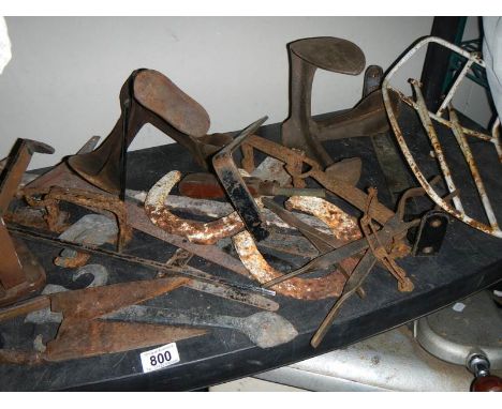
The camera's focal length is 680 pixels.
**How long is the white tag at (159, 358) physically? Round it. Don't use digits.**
five centimetres

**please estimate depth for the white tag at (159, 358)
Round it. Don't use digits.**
eighty-two centimetres

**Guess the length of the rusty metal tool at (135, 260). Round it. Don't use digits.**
thirty-five centimetres

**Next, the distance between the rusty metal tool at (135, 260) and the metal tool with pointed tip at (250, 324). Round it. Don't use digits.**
eighteen centimetres

